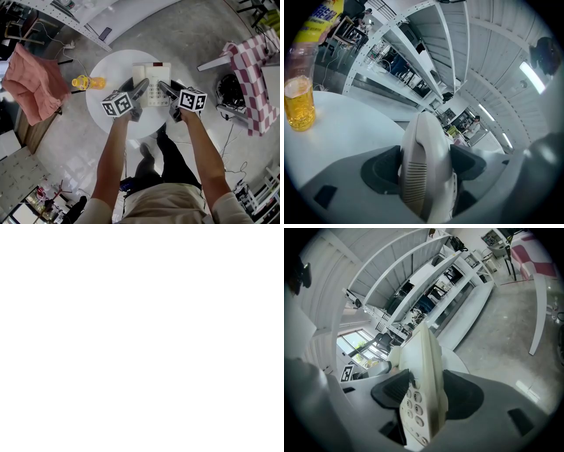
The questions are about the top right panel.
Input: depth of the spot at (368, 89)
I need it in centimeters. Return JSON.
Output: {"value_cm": 93}
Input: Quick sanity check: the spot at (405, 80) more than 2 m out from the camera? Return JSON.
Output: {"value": true}
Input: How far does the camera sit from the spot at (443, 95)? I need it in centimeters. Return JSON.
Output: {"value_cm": 179}
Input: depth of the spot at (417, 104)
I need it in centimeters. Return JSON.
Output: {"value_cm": 233}
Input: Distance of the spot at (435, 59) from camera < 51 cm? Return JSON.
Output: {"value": false}
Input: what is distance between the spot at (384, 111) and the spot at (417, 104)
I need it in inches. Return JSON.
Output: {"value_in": 57}
